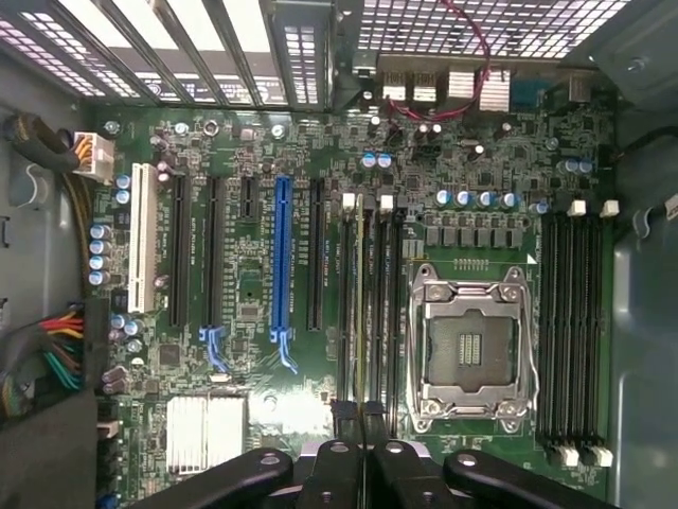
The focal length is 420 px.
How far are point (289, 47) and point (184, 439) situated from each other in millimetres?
220

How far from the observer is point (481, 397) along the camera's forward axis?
255 mm

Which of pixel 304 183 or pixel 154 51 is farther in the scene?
pixel 304 183

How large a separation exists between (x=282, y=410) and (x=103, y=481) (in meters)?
0.11

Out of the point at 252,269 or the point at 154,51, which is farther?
the point at 252,269

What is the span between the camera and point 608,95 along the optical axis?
263mm

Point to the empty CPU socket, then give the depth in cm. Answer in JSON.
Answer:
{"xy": [469, 344], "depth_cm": 25.7}

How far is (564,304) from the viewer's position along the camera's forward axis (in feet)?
0.84

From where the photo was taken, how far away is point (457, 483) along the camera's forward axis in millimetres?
98

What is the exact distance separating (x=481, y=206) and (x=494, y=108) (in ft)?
0.19

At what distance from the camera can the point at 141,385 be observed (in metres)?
0.25

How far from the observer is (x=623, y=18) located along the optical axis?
183mm

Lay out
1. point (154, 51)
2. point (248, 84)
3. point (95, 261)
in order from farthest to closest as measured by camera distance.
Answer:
point (95, 261), point (248, 84), point (154, 51)

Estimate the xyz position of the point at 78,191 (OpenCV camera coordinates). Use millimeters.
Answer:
(-152, -40, 242)

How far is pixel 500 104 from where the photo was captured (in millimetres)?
232

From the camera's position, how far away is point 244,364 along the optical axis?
25.5 cm

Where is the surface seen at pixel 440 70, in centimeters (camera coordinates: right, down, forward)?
(5.9, -10.8, 23.8)

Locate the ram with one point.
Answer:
[360, 309]
